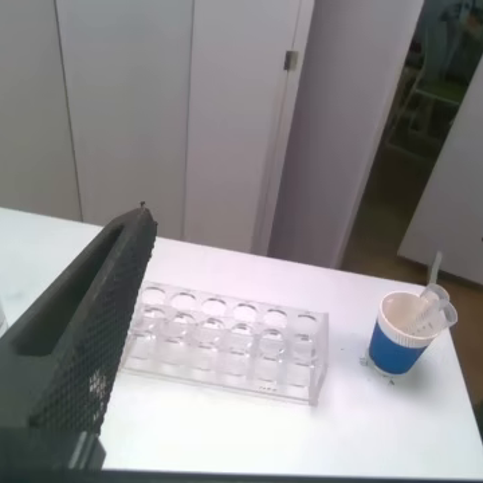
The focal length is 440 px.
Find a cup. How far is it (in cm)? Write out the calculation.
Location: (399, 342)
Endpoints: (371, 359), (429, 301)
Apparent span = √((429 − 371)² + (359 − 301)²) = 82 px
Real span ≈ 10.4 cm
Distance = focal length × real span ÷ apparent span = 440 × 10.4 ÷ 82 = 55.8 cm
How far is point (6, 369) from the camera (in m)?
0.071
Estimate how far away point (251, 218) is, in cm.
127.9
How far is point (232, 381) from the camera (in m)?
0.513
